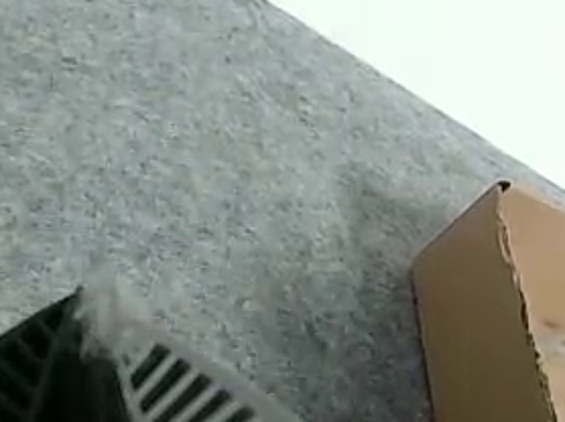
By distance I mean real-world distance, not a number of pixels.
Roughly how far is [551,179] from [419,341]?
0.563 feet

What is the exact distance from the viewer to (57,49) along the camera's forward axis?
0.33m

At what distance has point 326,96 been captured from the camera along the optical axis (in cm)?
41.5

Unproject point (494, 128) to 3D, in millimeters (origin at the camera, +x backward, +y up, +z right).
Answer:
(-465, 40, 102)

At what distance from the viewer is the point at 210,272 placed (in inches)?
11.86

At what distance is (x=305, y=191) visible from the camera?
360 millimetres

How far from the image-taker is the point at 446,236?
35.2cm

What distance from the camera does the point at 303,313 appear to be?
315 millimetres

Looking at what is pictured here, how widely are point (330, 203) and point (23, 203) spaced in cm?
13.3

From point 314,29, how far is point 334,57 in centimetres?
1.9

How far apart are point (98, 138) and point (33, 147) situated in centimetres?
2.7

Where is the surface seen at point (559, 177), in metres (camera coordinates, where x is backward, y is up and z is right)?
(-0.476, 0.017, 0.134)

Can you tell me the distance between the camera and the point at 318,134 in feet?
1.28

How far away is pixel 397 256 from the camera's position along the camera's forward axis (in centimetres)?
36.6

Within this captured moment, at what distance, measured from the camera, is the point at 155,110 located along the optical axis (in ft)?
1.12

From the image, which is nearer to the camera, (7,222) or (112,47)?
(7,222)

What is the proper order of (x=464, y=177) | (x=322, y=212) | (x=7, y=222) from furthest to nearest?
(x=464, y=177) > (x=322, y=212) > (x=7, y=222)

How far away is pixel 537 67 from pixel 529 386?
20.2 centimetres

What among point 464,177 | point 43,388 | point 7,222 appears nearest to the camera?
point 43,388

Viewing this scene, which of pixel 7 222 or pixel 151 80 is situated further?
pixel 151 80

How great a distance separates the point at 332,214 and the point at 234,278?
0.225 ft

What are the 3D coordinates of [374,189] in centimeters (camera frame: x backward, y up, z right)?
(-38.8, 0.9, 3.8)
